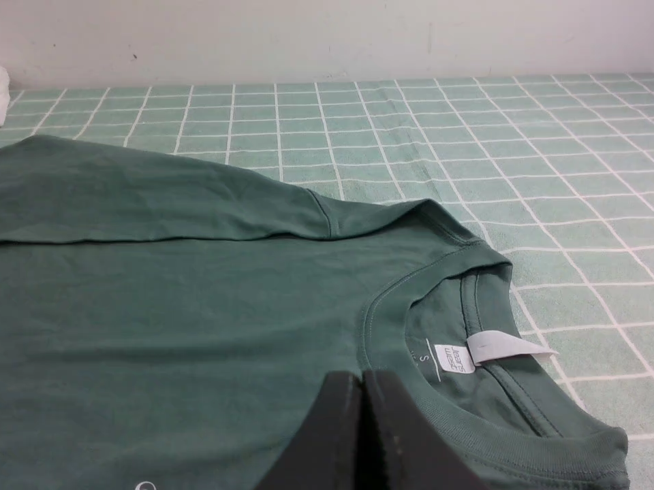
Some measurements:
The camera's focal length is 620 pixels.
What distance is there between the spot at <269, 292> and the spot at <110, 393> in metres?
0.113
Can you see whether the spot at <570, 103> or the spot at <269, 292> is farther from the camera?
spot at <570, 103>
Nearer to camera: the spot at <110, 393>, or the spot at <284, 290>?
spot at <110, 393>
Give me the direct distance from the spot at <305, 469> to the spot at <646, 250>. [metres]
0.424
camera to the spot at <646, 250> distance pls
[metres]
0.436
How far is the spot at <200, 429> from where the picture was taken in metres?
0.301
